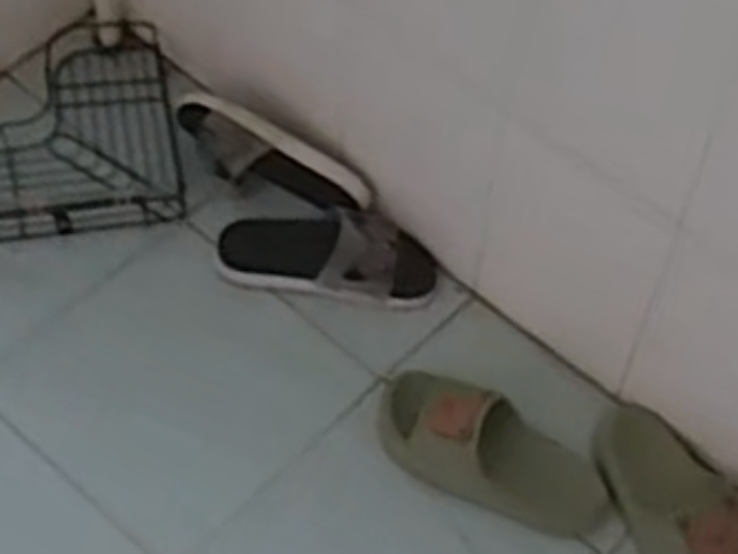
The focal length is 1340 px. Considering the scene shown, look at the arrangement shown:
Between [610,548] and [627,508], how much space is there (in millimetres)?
44

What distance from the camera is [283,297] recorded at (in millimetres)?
1474

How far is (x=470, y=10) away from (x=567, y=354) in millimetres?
368

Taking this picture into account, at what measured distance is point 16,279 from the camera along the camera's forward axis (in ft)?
5.01

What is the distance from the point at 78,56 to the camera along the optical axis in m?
1.72

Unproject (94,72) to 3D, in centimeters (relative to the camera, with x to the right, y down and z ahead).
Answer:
(-33.5, -24.8, 171.2)

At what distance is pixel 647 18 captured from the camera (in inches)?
43.20

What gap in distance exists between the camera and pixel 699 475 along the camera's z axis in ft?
4.25

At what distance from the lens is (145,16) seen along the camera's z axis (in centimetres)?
167.9

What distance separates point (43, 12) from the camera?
1.68m

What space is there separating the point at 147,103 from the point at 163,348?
0.34 metres

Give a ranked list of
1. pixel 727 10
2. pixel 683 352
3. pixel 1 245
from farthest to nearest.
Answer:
pixel 1 245 > pixel 683 352 > pixel 727 10

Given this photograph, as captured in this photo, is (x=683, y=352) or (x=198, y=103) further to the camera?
(x=198, y=103)

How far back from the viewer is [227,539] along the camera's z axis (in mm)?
1293

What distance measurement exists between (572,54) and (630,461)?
16.06 inches

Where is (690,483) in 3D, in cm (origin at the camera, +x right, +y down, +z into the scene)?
(31.6, 20.3, 128.8)

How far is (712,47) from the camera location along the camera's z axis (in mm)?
1037

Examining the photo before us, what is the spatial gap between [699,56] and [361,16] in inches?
18.39

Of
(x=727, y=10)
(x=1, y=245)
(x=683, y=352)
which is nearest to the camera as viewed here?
(x=727, y=10)

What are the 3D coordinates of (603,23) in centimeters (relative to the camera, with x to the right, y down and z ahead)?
(19.9, -21.2, 115.0)

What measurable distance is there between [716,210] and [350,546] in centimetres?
46.8

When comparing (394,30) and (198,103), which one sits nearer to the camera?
(394,30)
